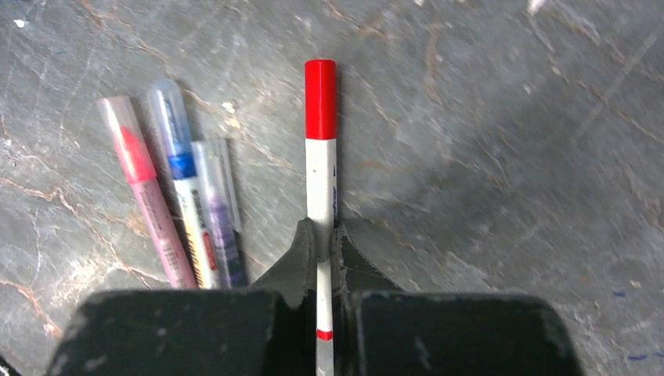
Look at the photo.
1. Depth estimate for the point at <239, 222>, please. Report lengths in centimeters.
Around 15.8 cm
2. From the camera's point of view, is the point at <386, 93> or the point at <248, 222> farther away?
The point at <248, 222>
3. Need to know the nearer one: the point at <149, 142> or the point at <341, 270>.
The point at <341, 270>
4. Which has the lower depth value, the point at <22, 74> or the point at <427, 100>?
The point at <427, 100>
